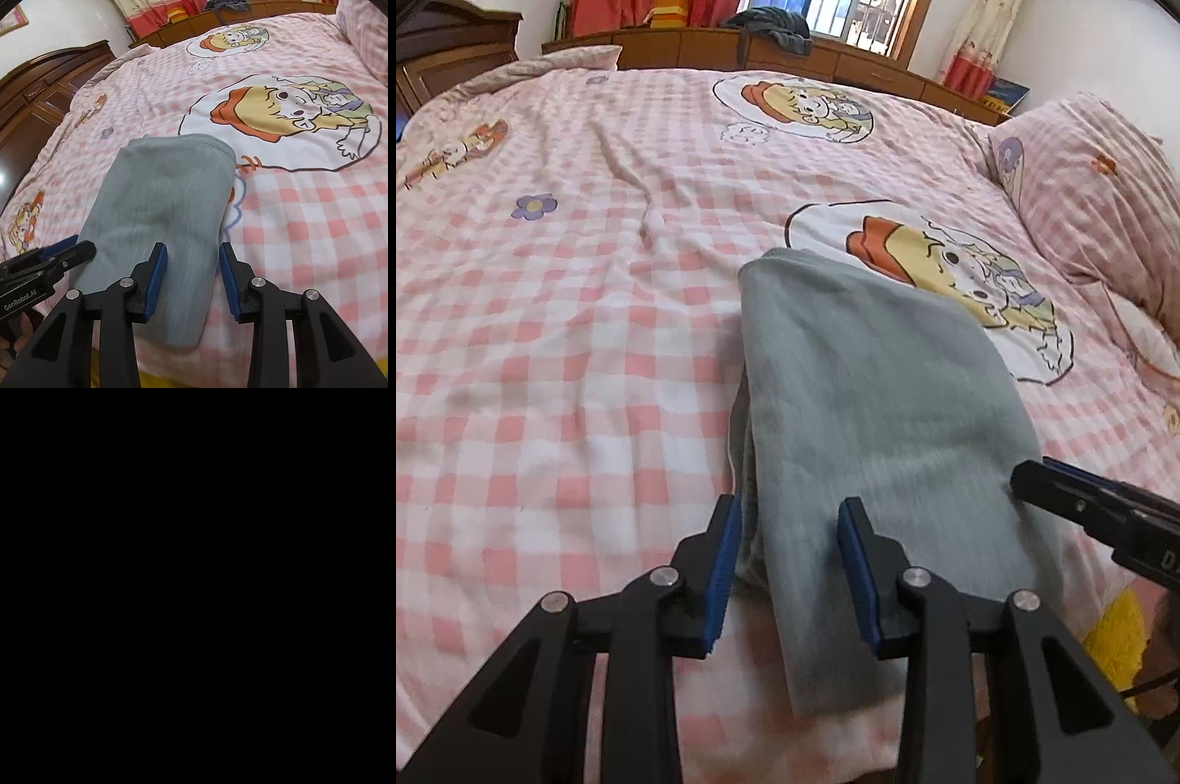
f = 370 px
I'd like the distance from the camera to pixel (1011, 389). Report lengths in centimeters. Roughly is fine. That's 18cm.
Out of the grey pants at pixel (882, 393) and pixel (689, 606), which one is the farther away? The more distant is the grey pants at pixel (882, 393).
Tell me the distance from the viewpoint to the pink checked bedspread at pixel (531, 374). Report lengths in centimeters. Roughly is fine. 16cm.
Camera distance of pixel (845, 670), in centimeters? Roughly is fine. Roughly 9cm.
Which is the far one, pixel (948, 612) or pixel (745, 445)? Pixel (745, 445) is more distant.
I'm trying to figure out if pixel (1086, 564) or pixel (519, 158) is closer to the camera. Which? That would be pixel (1086, 564).
